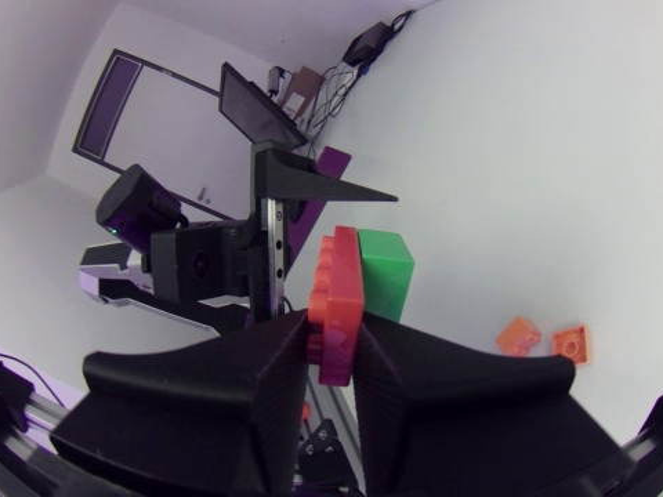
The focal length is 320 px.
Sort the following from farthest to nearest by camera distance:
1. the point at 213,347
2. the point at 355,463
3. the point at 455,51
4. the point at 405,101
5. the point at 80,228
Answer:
the point at 80,228 > the point at 405,101 > the point at 455,51 > the point at 355,463 > the point at 213,347

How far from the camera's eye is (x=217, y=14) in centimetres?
155.7

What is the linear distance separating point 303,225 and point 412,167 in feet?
1.388

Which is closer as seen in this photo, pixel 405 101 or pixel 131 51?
pixel 405 101

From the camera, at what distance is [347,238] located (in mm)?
166

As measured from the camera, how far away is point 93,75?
194.4cm

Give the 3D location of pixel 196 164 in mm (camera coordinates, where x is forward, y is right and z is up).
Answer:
(2577, -1214, 739)

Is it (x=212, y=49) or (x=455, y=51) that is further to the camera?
(x=212, y=49)

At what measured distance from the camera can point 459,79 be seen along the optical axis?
465 mm

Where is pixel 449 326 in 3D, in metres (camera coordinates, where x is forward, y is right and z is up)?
(0.331, 0.133, -0.089)

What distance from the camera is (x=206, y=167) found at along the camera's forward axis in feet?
8.558

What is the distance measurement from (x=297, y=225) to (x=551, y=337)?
0.769 meters

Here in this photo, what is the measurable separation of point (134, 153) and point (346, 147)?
2479mm

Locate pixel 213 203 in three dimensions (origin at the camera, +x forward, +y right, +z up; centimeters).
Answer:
(275.3, -109.5, 40.7)

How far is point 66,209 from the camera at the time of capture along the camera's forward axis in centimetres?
193.3

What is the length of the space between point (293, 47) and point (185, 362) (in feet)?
6.894

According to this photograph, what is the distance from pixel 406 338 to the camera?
88 millimetres

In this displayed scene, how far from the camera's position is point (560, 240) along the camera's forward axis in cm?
24.2

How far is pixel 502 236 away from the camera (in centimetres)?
30.8

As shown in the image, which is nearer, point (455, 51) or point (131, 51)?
point (455, 51)

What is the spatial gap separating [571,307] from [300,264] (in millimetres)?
641

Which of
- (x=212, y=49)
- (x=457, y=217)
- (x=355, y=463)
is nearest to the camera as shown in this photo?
(x=355, y=463)

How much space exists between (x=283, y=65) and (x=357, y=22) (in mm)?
1400
